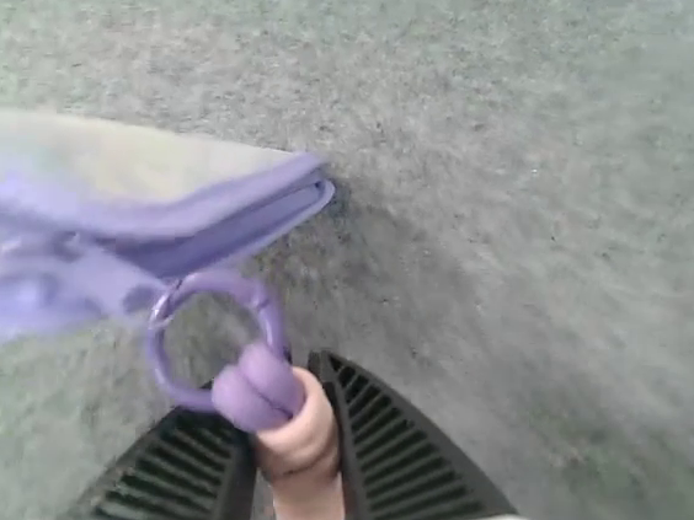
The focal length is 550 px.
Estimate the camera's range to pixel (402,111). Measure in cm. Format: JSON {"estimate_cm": 30.1}
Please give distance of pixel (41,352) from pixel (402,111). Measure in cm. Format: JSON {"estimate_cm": 21.8}
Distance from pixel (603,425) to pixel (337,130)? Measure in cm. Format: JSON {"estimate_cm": 19.1}
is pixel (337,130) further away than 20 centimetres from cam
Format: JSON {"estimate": true}
